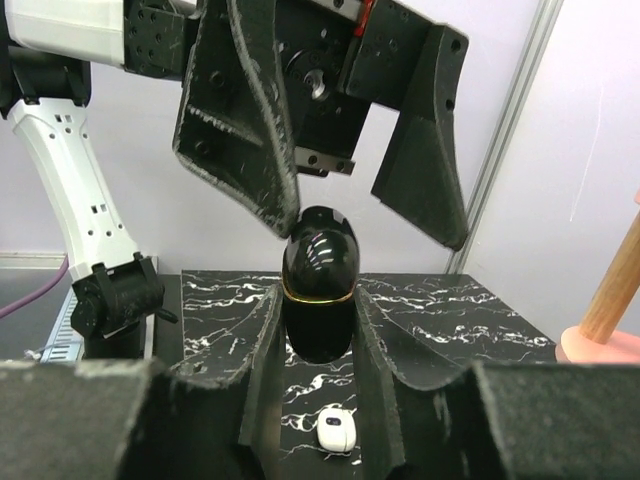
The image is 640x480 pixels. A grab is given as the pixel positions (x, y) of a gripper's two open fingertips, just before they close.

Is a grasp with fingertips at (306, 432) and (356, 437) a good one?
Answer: Yes

